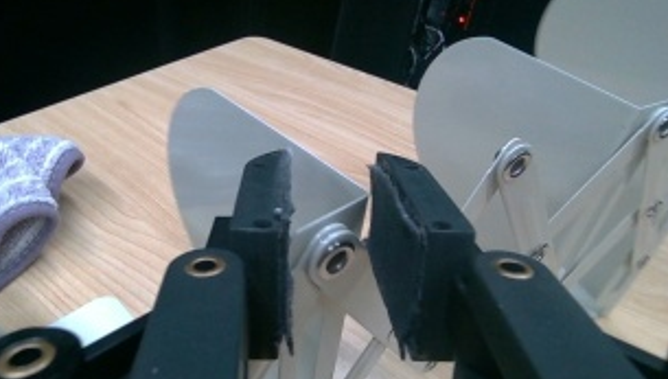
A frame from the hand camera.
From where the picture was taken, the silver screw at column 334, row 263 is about 10 cm away.
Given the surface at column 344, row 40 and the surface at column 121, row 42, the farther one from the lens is the surface at column 344, row 40.
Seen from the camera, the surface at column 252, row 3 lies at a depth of 142 cm.
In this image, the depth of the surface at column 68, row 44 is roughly 102 cm.
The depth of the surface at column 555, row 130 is 18 cm.
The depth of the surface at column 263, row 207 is 8 cm.
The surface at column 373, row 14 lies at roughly 140 cm from the camera.
